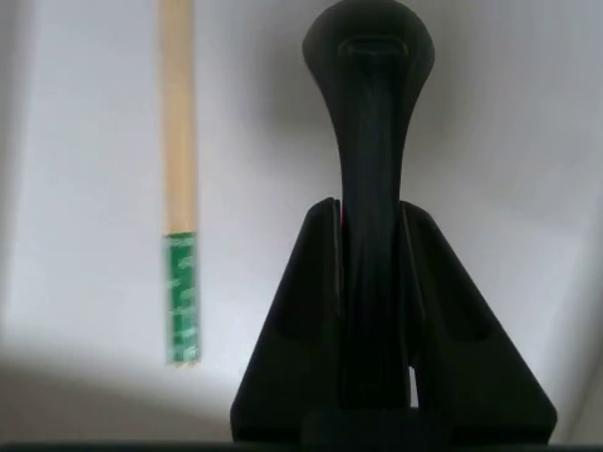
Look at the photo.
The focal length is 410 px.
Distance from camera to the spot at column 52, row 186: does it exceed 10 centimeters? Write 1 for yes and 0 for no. 1
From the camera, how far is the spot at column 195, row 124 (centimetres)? 22.1 centimeters.
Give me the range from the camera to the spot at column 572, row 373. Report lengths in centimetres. 21.5 centimeters.
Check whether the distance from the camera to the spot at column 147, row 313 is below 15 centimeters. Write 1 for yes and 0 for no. 0
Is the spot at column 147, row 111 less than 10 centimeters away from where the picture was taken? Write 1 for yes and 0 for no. 0
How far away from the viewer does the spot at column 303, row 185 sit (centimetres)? 22.0 centimeters.
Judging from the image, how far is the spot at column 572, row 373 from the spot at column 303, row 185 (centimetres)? 18.3 centimeters.
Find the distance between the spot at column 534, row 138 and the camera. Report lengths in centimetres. 20.1 centimeters.
